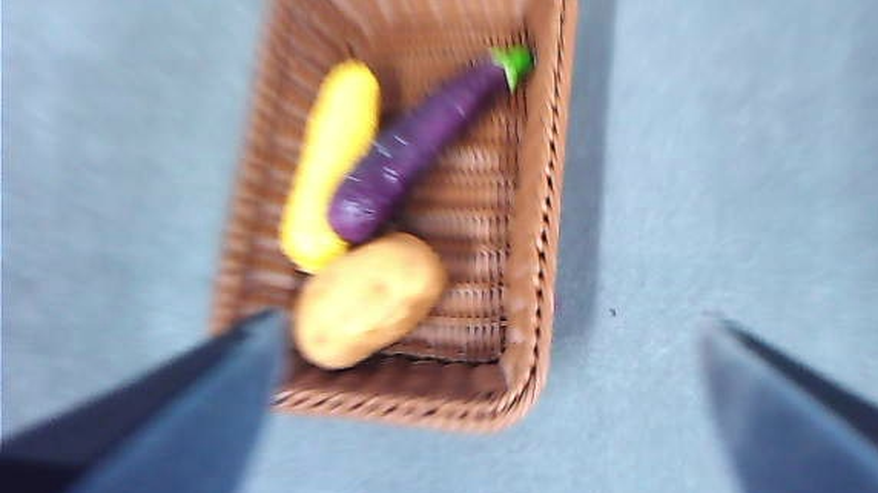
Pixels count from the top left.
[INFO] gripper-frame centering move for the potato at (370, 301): left by 70 mm, down by 114 mm
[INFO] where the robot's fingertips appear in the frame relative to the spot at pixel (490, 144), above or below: below
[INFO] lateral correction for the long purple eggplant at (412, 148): left
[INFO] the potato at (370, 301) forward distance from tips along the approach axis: 205 mm
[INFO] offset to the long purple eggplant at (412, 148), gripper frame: left by 50 mm, down by 43 mm, forward by 250 mm
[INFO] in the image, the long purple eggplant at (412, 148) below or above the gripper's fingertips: above
